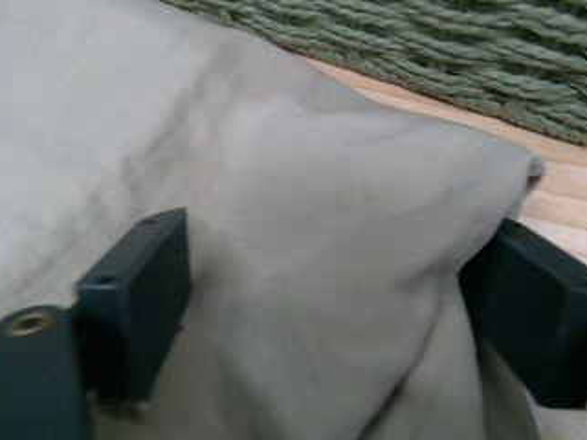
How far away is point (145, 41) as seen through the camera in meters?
0.126

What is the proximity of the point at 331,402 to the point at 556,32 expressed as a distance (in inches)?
4.24

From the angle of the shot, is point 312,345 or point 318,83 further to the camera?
point 318,83

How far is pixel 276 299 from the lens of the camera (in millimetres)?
81

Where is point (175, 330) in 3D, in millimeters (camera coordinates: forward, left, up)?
(78, 23, -22)

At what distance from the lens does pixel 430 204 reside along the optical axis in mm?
84

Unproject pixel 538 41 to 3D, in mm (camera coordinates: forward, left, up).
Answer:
(108, -66, 48)

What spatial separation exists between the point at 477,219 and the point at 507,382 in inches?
1.31

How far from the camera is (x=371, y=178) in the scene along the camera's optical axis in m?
0.090

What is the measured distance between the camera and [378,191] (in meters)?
0.088

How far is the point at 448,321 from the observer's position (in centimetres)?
8.1

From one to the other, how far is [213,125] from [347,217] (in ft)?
0.138

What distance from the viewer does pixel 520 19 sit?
10.6 centimetres

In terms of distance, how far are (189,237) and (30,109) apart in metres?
0.077

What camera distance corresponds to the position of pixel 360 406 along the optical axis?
2.88 inches

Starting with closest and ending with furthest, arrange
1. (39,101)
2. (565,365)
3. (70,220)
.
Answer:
(565,365)
(70,220)
(39,101)

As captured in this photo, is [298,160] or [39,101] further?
[39,101]
